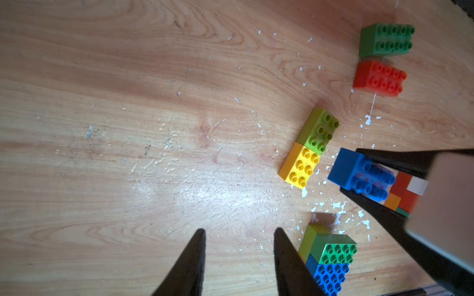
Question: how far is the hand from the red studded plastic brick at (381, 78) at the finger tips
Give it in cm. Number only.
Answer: 25.6

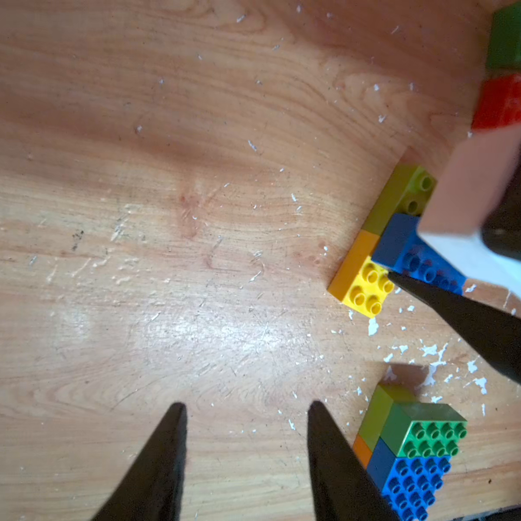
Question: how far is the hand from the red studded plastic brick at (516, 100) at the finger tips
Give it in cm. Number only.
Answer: 25.0

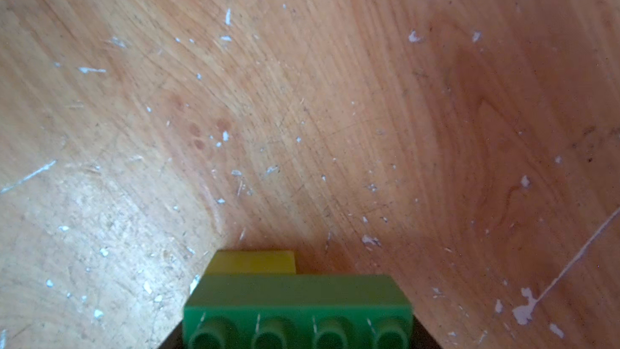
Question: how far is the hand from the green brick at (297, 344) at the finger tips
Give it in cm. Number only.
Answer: 2.5

